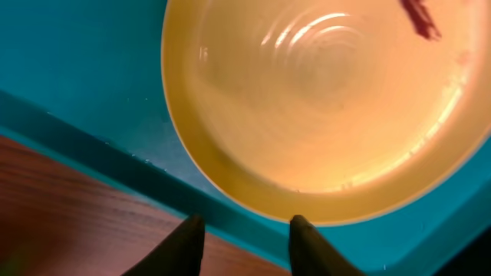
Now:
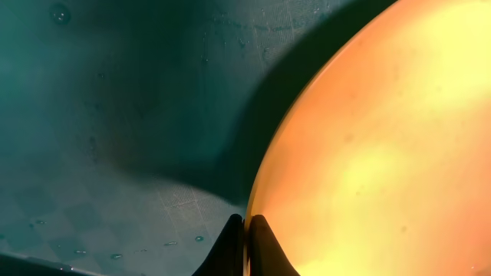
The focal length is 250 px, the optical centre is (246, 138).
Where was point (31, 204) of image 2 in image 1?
[25, 51]
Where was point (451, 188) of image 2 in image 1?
[353, 81]
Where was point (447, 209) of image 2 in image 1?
[353, 102]
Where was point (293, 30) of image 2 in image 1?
out of view
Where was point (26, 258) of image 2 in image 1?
[20, 98]
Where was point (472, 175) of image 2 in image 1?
[370, 71]
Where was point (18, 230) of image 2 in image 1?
[16, 72]
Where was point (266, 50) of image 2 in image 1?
out of view
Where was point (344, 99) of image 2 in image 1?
out of view
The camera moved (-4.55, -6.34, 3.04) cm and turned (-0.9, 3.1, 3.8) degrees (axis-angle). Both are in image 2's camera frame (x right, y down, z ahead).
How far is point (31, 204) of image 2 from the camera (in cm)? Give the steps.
In image 1: (25, 51)
Lens distortion: small
Without the rotation = (25, 51) rotated by (0.9, -3.1, -3.8) degrees = (-7, 58)
Shift in y = 58 - 204 = -146 px
Pixels from centre = 58 - 138 = -80 px
Depth = (focal length * move down - pixels from centre * move ahead) / shift = (250 * (-6.34) - (-80) * 3.04) / (-146) = (-1585 - (-243.2)) / (-146) = -1341.8 / (-146) = 9.2 cm
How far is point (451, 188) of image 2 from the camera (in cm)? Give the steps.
In image 1: (353, 81)
Lens distortion: small
Without the rotation = (353, 81) rotated by (0.9, -3.1, -3.8) degrees = (334, 72)
Shift in x = 334 - 451 = -117 px
Pixels from centre = 334 - 246 = 88 px
Depth = (focal length * move right - pixels from centre * move ahead) / shift = (250 * (-4.55) - 88 * 3.04) / (-117) = (-1137.5 - 267.52) / (-117) = -1405.02 / (-117) = 12.0 cm
